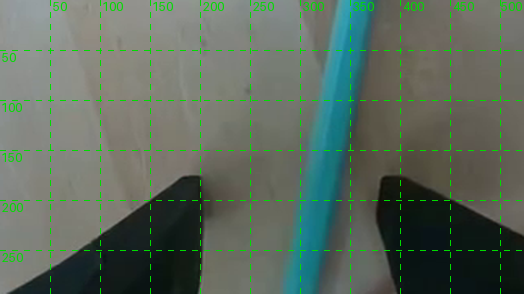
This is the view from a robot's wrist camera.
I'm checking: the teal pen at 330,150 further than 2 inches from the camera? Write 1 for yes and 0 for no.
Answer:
1
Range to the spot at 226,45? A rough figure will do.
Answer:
4 inches
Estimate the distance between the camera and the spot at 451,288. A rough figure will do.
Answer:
3 inches
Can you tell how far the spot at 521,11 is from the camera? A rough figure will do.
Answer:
4 inches
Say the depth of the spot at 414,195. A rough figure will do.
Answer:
4 inches
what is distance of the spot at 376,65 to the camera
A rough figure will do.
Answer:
4 inches
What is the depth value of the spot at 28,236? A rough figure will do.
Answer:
4 inches
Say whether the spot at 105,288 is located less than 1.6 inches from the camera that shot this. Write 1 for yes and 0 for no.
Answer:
0
